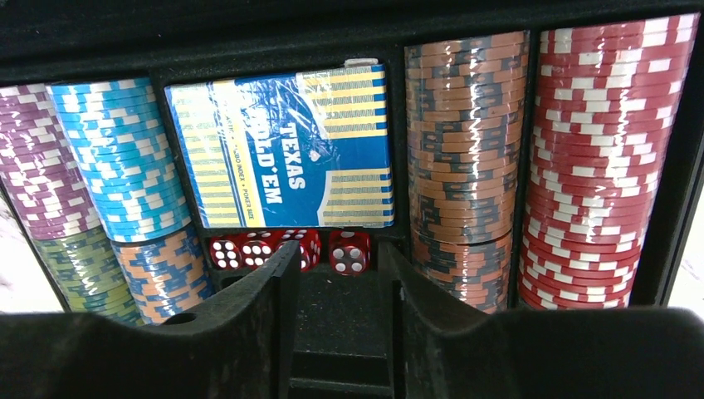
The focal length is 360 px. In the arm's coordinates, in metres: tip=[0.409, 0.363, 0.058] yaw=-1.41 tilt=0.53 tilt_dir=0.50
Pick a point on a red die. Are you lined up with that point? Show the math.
Red die: at (350, 244)
Spot straight below the gripper: (347, 234)
Error right in the picture ~ 0.002 m
Error up in the picture ~ -0.004 m
Picture right, in the arm's axes = (cos(yaw), sin(yaw)) = (cos(-1.41), sin(-1.41)) = (0.160, -0.987)
Picture up, in the arm's axes = (-sin(yaw), cos(yaw)) = (0.987, 0.160)
Move = error right * picture right + error up * picture up = 0.002 * (0.160, -0.987) + (-0.004) * (0.987, 0.160) = (-0.004, -0.003) m
Target = tip + move = (0.409, 0.363) + (-0.004, -0.003) = (0.405, 0.360) m
Length of the move = sqrt((-0.004)**2 + (-0.003)**2) = 0.005 m
Lined up (within 0.02 m)? 0.005 < 0.02, so yes
